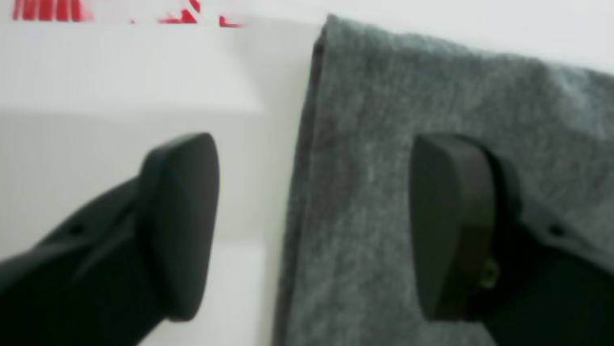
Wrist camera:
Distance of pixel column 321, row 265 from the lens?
~14.1 centimetres
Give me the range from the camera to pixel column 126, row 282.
~8.0 centimetres
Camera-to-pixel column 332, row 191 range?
~14.1 centimetres
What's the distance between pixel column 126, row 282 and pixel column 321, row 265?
~7.2 centimetres
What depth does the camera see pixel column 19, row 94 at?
~14.5 centimetres
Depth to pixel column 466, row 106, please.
~13.9 centimetres
